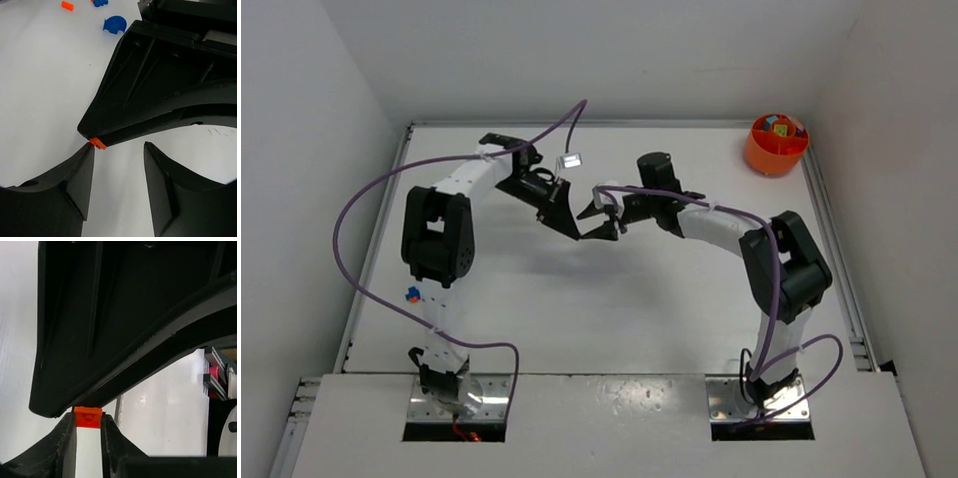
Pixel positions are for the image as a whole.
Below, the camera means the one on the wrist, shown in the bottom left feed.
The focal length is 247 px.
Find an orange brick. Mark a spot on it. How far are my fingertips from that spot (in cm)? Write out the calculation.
Where the fingertips would meet: at (89, 420), depth ~ 14.9 cm
Orange brick: at (87, 417), depth ~ 14.4 cm
Forward = object depth - fingertip depth = 14.4 - 14.9 = -0.5 cm
Right of the fingertips ~ -0.1 cm
Down from the fingertips ~ -0.2 cm
Distance = sqrt(forward**2 + right**2 + down**2) = sqrt((-0.5)**2 + (-0.1)**2 + (-0.2)**2) = 0.5 cm
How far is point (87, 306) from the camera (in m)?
0.097
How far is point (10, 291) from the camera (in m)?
0.271
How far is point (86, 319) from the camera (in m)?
0.097
